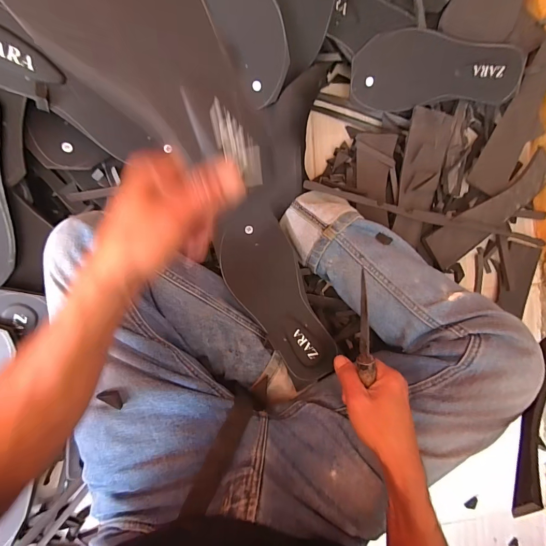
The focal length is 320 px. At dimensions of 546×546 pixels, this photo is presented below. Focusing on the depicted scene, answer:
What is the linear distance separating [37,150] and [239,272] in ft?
0.92

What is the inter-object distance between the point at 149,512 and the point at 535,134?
75.1cm

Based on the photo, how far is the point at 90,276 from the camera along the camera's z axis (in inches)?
8.73

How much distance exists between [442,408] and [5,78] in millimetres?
589

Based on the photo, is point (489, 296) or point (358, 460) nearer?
point (358, 460)

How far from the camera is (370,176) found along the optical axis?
1.590ft

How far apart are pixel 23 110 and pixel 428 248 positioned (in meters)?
0.55

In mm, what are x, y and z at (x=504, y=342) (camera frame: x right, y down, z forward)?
(260, 78, 363)

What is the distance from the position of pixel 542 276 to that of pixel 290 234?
1.497ft

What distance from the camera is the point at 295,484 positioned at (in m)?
0.37

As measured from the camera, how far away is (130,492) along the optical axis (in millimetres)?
357

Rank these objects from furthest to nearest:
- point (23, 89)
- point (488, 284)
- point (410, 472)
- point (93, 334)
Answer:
point (488, 284) → point (23, 89) → point (410, 472) → point (93, 334)

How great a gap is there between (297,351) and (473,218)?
0.34m

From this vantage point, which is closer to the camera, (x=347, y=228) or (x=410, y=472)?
(x=410, y=472)

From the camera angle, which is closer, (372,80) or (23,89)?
(23,89)

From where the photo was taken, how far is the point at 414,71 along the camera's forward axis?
18.60 inches

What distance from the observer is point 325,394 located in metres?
0.42

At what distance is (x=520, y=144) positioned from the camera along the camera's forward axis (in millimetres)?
512

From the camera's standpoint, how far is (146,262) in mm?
232

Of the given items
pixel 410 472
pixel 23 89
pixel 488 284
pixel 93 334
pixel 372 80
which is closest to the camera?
pixel 93 334

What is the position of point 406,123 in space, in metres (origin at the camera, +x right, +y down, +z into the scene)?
(0.210, -0.235, 0.508)

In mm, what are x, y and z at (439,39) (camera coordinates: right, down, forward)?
(234, -327, 454)

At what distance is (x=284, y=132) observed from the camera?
440mm
